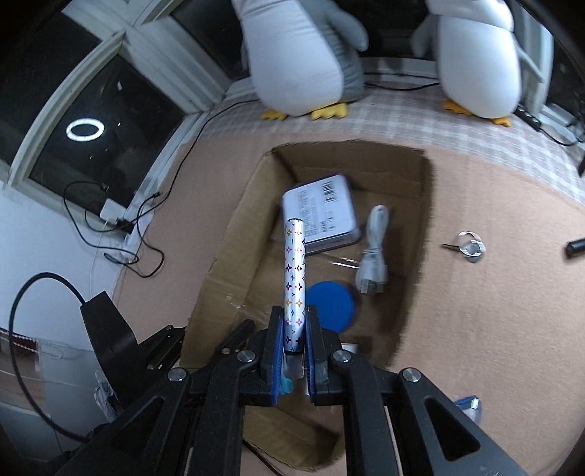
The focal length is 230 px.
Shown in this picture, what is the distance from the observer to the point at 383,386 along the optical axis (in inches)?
2.57

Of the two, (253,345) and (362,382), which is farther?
(253,345)

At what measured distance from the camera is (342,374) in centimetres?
7.1

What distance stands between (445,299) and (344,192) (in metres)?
0.134

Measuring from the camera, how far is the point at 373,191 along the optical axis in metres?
0.216

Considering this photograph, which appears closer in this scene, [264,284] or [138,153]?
[264,284]

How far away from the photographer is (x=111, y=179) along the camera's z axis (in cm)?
38.3

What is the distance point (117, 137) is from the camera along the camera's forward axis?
0.365 meters

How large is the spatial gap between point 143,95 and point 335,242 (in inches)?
23.70

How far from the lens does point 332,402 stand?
0.065 meters

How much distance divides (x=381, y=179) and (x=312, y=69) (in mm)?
187

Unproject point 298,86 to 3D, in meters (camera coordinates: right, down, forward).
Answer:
(0.007, -0.234, 0.252)

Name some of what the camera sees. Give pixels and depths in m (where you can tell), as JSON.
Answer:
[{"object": "black cylinder", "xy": [576, 246]}, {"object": "open cardboard box", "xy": [226, 249], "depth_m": 0.212}]

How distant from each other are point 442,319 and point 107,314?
0.834 ft

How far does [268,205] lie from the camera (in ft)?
0.801

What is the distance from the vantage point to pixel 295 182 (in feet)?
0.879

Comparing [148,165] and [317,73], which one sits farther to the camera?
[148,165]

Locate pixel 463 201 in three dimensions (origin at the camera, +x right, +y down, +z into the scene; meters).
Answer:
(0.171, -0.053, 0.176)
